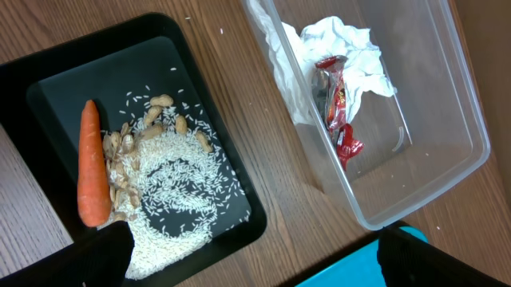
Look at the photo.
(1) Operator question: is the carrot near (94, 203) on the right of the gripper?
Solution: no
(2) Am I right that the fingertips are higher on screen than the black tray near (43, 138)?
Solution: No.
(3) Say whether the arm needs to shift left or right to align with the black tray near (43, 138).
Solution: The answer is left.
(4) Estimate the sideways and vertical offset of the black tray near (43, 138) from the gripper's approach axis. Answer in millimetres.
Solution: Go 227 millimetres left and 42 millimetres down.
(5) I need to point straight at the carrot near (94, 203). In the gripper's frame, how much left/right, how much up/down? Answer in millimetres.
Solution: Move the gripper 169 millimetres left and 101 millimetres down.
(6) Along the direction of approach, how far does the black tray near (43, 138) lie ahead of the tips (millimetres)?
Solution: Around 177 millimetres forward.
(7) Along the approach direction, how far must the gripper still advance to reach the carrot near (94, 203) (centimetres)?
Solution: The carrot near (94, 203): 14.2 centimetres.
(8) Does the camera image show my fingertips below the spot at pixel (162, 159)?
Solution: Yes.
